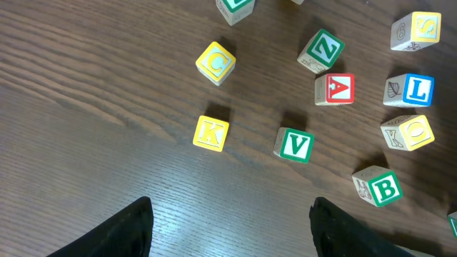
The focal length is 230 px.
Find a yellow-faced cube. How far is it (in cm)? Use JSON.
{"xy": [210, 135], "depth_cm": 22.8}
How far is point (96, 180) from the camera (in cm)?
25.5
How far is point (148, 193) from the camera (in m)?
0.257
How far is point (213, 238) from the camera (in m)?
0.260
